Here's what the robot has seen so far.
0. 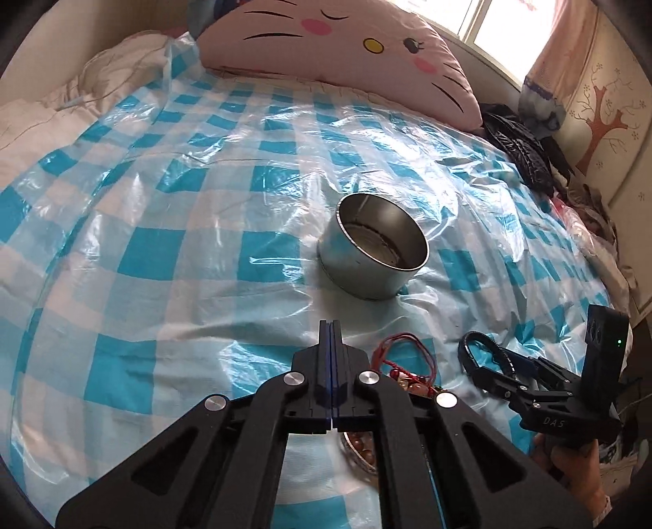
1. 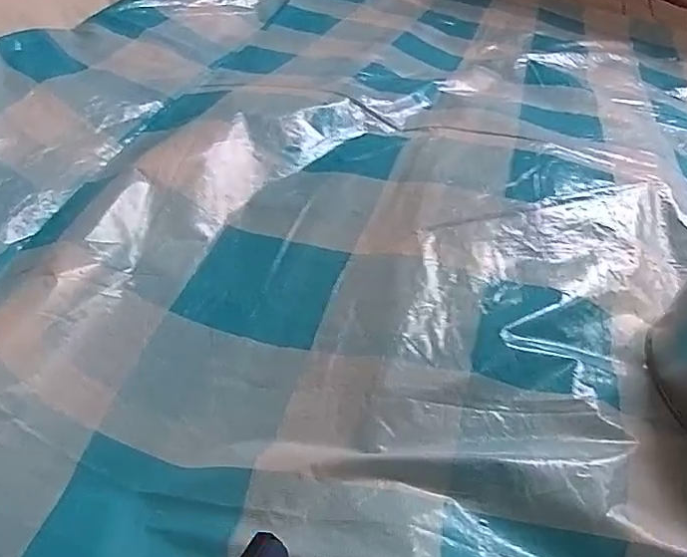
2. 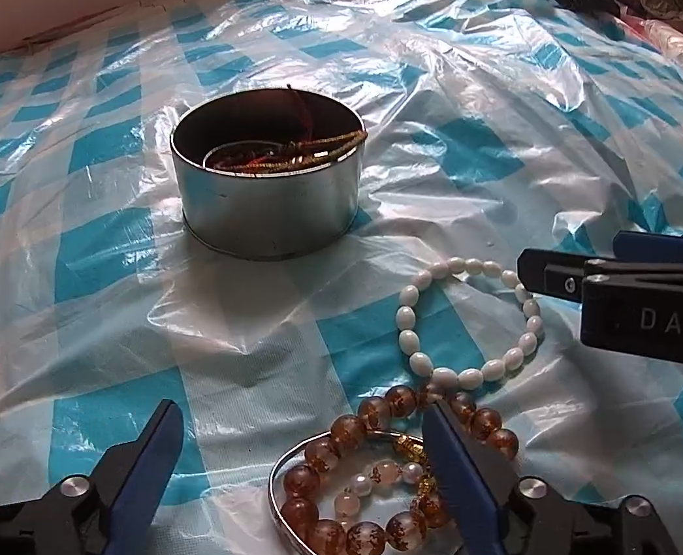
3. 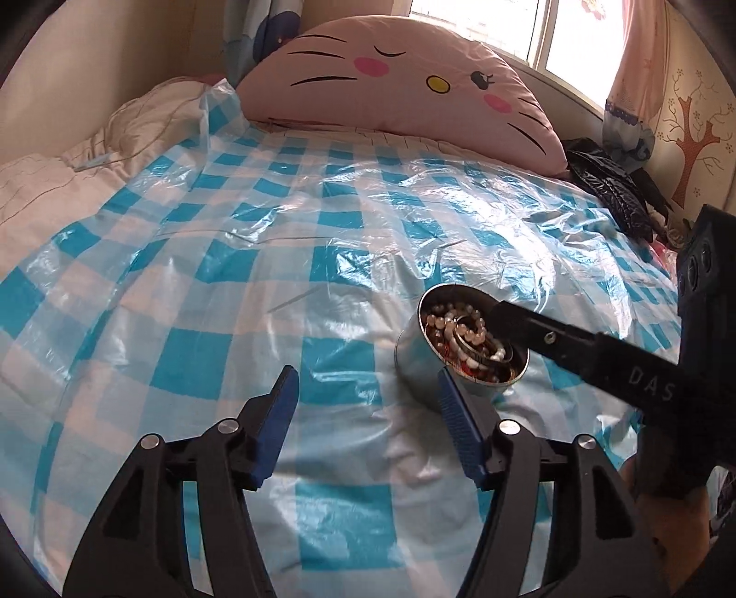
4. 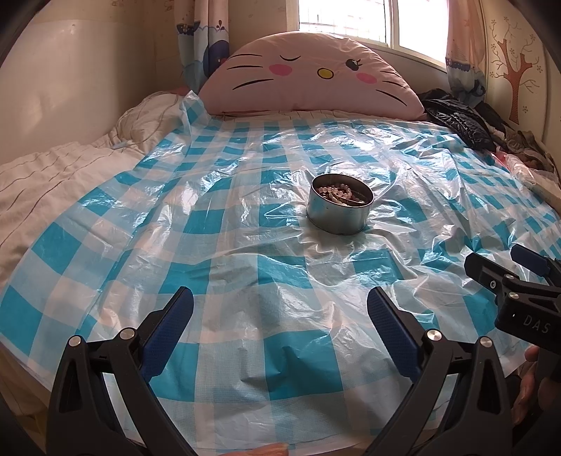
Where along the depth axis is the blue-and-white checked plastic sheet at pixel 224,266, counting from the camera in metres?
0.238 meters
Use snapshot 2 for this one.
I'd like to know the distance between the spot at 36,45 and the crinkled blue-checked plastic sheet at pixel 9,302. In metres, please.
0.737 meters
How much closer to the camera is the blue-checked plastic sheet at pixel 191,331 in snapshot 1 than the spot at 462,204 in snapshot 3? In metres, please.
0.256 meters
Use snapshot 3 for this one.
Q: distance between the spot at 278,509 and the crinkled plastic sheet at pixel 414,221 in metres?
0.372 meters
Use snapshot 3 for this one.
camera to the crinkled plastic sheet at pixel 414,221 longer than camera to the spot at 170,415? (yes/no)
yes
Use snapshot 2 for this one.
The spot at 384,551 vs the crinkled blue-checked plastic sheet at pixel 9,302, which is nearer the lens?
the spot at 384,551
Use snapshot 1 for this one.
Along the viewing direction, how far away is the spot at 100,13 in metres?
0.383 meters
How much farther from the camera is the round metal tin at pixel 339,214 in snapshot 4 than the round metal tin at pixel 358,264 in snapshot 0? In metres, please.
0.080 meters
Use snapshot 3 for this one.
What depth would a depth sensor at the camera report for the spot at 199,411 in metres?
0.153 meters
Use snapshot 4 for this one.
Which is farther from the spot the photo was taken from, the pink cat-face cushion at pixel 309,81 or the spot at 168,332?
the pink cat-face cushion at pixel 309,81
